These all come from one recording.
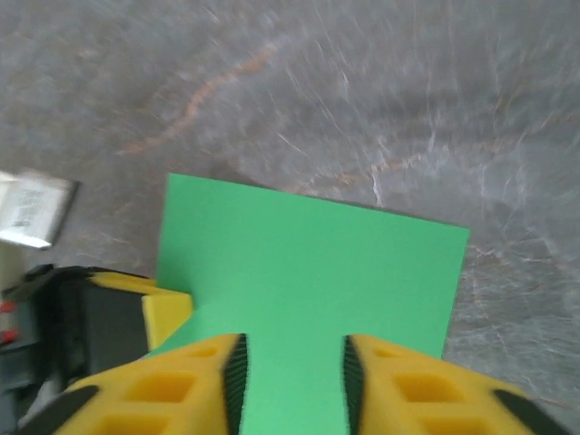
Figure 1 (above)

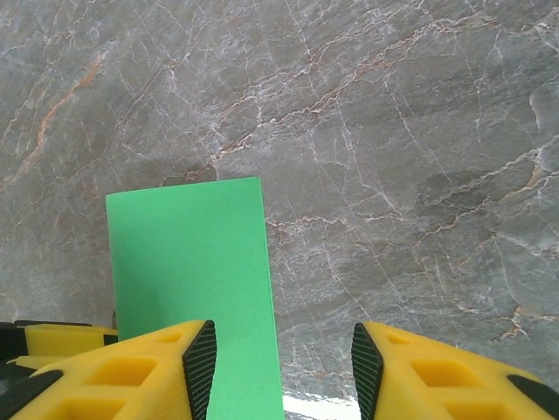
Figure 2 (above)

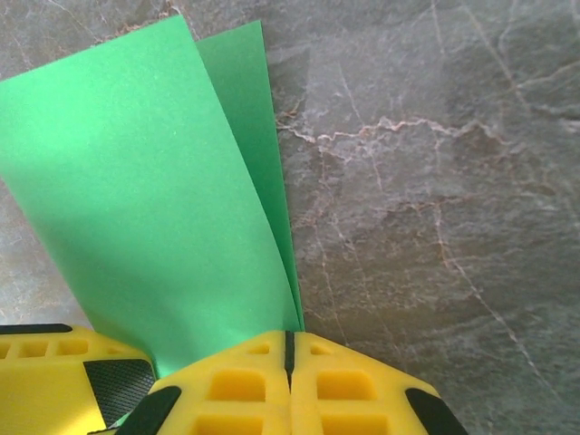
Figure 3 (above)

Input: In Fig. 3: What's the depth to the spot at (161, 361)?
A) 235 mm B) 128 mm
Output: B
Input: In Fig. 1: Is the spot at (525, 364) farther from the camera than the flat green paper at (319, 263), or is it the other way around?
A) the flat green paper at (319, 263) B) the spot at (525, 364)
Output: A
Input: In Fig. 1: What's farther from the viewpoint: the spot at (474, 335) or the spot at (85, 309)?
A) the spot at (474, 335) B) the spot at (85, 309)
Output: B
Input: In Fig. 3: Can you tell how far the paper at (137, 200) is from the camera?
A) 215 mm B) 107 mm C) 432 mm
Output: B
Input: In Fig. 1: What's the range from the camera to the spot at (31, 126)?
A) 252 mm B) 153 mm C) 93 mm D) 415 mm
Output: D
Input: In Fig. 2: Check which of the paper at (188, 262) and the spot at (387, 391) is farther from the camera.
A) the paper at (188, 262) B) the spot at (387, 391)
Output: A
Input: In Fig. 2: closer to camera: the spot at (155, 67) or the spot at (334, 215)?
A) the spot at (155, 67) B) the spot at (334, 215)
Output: B
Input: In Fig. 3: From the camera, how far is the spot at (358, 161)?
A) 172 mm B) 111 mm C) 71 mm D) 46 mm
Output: C
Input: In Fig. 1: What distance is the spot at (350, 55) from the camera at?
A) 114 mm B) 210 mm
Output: B
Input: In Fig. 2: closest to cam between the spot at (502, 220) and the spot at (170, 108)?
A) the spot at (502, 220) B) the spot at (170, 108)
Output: A
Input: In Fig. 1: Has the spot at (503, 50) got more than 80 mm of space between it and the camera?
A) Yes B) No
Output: A
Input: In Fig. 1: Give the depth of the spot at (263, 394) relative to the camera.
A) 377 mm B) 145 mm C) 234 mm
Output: C
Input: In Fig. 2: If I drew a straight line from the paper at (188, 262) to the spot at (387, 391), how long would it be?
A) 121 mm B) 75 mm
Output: A
